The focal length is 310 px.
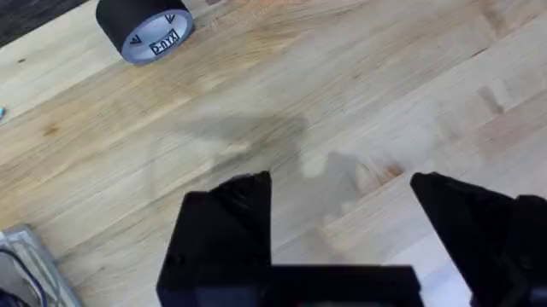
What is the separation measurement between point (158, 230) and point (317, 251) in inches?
8.34

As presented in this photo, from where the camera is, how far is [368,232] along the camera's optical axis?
42.1cm

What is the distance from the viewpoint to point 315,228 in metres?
0.42

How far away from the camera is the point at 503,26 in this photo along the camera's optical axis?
432 mm

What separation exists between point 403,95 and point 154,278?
41.3 centimetres

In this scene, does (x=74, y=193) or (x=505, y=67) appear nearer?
(x=74, y=193)

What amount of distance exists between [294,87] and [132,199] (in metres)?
0.26

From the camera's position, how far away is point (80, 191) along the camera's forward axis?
402mm

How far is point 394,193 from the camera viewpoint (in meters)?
0.42

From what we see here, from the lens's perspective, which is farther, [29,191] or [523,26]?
[523,26]

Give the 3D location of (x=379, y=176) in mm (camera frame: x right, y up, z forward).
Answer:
(147, -28, 422)

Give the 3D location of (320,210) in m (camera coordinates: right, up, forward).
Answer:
(0.067, -0.072, 0.418)

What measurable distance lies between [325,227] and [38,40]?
44.6 centimetres

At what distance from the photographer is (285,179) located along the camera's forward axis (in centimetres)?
41.6

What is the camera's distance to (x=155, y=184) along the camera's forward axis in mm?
407

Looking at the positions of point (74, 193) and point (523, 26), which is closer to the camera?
point (74, 193)

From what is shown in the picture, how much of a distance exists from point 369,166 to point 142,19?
0.32 meters

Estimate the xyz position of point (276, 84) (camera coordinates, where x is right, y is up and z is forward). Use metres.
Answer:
(0.007, 0.096, 0.416)

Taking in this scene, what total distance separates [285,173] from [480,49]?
32.1 centimetres

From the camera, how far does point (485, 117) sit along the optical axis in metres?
0.43

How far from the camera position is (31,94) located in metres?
0.40
